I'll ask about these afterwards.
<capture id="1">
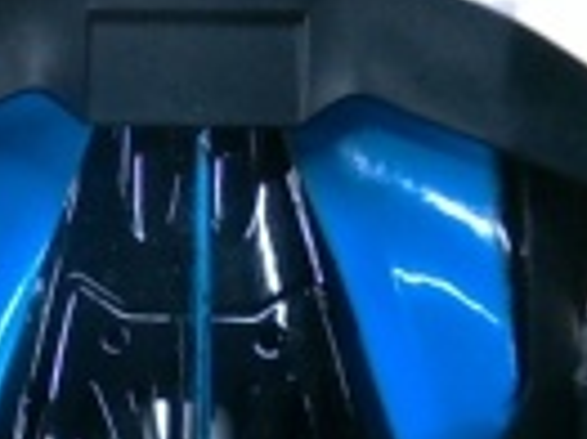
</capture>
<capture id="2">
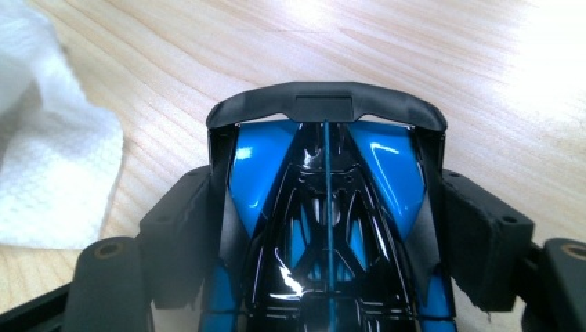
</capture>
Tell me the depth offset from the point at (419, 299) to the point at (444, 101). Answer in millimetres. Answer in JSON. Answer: {"result_mm": 66}
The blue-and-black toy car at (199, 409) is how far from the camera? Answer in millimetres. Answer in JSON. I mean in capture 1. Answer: {"result_mm": 74}
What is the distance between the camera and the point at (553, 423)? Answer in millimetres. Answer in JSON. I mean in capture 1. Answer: {"result_mm": 82}
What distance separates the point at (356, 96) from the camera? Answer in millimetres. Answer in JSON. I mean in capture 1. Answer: {"result_mm": 73}
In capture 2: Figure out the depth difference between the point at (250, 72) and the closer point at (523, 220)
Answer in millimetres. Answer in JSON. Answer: {"result_mm": 79}
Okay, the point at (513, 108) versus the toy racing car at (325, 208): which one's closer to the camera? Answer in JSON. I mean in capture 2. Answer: {"result": "toy racing car at (325, 208)"}
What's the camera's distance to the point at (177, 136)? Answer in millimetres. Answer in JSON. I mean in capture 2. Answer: {"result_mm": 125}
